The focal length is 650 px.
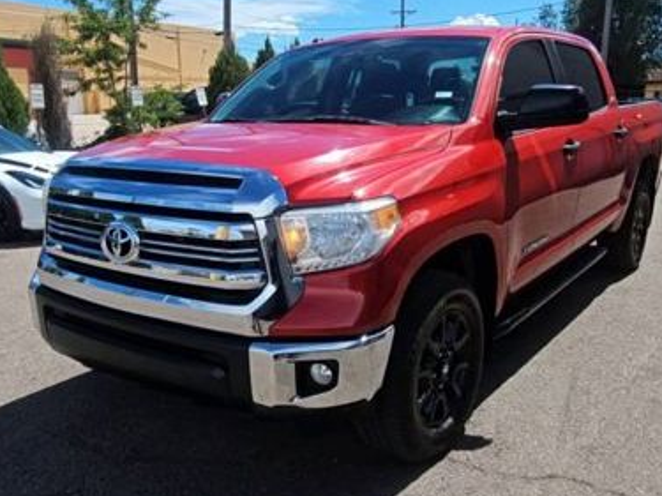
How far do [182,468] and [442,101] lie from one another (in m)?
2.16

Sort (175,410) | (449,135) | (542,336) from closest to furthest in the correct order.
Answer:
(449,135)
(175,410)
(542,336)

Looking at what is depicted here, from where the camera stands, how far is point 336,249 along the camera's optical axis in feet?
7.65

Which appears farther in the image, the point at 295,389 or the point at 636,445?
the point at 636,445

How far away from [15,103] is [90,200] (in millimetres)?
13493

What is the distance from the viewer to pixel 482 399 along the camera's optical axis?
3.61 m

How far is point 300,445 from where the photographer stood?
3.15m

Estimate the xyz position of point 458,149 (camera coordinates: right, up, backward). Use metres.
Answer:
(0.57, 0.44, -2.90)

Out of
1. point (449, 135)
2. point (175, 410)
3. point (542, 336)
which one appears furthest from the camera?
point (542, 336)

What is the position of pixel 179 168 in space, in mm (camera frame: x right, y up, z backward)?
(-582, 307, -2523)

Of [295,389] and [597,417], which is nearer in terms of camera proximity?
[295,389]

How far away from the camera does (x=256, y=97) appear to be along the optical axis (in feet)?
12.9

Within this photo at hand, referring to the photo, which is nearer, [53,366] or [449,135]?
[449,135]

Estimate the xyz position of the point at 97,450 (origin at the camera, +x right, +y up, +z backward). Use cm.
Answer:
(-110, -96, -314)

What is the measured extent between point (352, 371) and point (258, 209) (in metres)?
0.67

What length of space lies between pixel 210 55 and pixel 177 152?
73517 millimetres

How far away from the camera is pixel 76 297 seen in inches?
111

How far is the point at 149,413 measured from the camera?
137 inches

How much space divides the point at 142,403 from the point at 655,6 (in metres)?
44.4

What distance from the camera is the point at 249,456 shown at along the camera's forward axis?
121 inches

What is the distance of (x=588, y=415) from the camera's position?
3.39 meters

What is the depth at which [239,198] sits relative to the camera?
7.64 ft

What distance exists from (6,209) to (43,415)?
468 centimetres
